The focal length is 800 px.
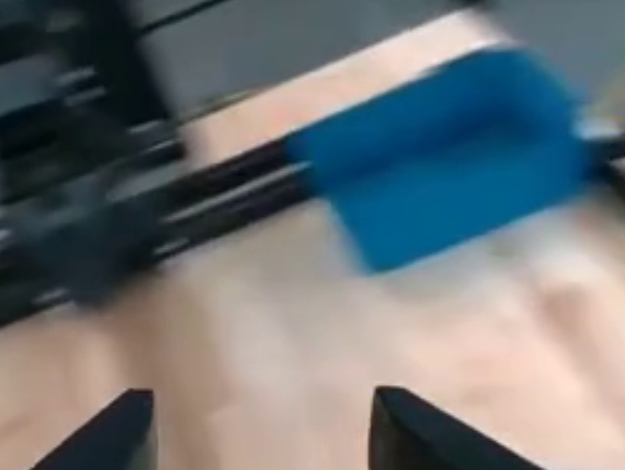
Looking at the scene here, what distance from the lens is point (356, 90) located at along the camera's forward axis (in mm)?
812

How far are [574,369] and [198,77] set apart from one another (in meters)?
2.362

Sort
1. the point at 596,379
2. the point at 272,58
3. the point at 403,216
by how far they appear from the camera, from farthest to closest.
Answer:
the point at 272,58 → the point at 403,216 → the point at 596,379

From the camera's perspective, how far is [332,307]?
605mm

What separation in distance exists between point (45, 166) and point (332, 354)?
0.789 ft

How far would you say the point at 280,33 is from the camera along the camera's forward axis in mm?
2824

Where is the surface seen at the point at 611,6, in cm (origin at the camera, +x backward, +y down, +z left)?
(-243.4, -63.5, -81.9)

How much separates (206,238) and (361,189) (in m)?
0.146

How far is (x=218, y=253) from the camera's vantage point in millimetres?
681

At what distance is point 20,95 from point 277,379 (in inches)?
10.45

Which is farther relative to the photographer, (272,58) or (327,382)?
(272,58)

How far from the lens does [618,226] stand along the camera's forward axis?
1.975 ft

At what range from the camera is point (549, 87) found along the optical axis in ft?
2.059

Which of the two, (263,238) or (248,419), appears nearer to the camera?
(248,419)

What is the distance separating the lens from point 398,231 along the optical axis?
23.58 inches

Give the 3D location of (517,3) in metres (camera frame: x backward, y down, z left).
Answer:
(-2.581, -0.692, -0.602)

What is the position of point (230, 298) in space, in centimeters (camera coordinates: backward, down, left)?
(-63.7, 5.0, 6.6)

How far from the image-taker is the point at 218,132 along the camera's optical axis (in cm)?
81.2

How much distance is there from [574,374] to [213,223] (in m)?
0.315

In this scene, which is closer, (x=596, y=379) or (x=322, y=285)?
(x=596, y=379)

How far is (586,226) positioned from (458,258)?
0.298ft

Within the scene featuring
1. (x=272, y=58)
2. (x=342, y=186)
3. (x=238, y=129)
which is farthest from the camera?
(x=272, y=58)

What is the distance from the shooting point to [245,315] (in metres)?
0.620
